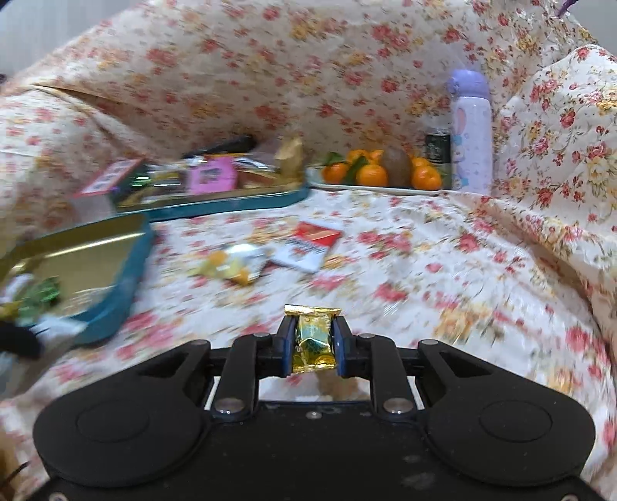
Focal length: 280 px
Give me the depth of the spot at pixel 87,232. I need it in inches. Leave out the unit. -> 12.7
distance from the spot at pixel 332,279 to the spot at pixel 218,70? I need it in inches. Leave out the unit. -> 15.4
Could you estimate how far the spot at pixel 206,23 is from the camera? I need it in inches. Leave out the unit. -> 13.0
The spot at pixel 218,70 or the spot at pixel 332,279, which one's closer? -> spot at pixel 332,279
